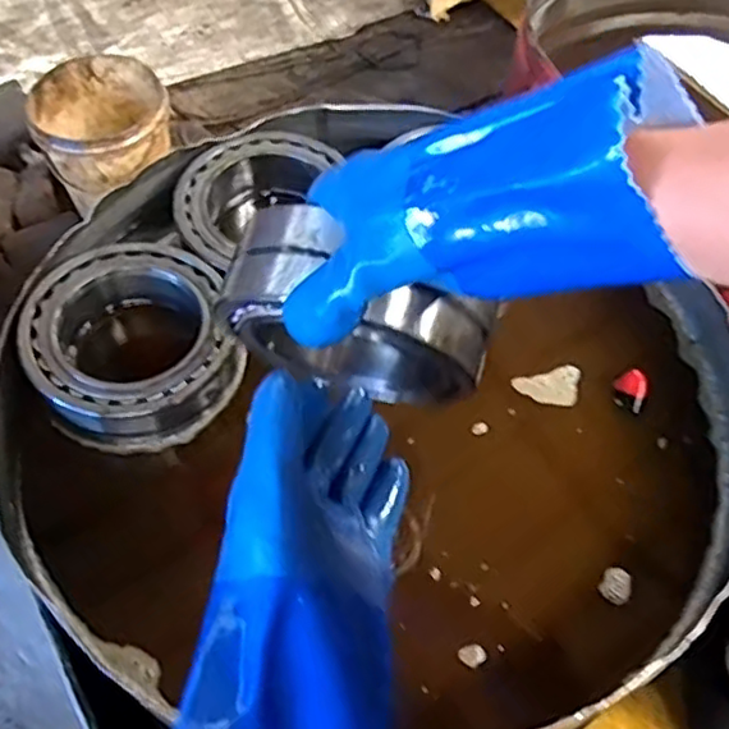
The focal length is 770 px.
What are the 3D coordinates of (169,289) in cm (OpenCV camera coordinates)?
(-16.1, -6.2, 63.4)

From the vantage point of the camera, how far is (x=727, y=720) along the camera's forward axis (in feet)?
2.47

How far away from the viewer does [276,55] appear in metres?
1.32

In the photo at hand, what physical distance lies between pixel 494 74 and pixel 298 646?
1216 millimetres

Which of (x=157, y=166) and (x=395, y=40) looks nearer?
(x=157, y=166)

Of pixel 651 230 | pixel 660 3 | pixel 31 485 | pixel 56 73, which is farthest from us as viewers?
pixel 660 3

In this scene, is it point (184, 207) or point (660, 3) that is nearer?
point (184, 207)

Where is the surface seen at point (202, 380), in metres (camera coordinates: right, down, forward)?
(-0.124, 0.012, 0.585)

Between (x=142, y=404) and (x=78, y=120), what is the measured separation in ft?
2.01

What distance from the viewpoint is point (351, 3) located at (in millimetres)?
1417

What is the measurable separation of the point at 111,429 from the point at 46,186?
61.5cm

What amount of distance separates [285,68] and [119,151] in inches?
19.27

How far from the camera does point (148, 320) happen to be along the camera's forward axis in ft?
2.16

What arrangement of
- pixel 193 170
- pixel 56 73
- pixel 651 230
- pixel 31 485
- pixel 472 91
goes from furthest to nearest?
pixel 472 91, pixel 56 73, pixel 193 170, pixel 31 485, pixel 651 230

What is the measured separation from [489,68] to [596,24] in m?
0.30

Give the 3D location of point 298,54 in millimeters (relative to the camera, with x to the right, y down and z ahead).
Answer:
(-115, -540, 1333)

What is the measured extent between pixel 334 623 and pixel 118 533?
405 mm

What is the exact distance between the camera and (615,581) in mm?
560

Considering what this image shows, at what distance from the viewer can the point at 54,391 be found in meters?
0.56

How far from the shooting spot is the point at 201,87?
1235mm

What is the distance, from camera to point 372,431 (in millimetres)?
474

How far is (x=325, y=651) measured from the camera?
31.8 centimetres
